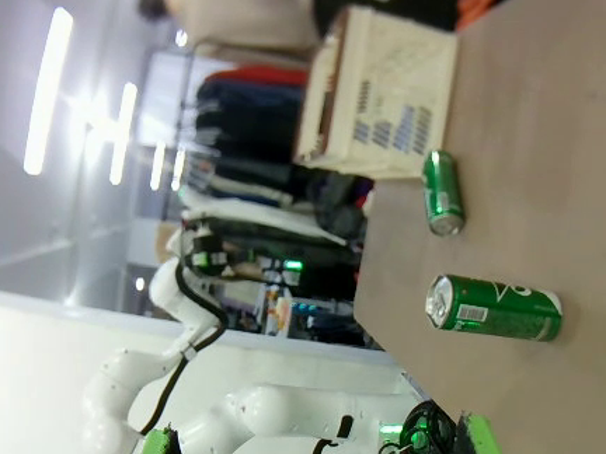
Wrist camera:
Q1. How far does the can at pixel (460,304) lie from the point of view of this shot?
a: 4 inches b: 37 inches c: 17 inches d: 8 inches
A1. c

Q2. The can at pixel (460,304): how wide? No need to be exact.
A2. 2 inches

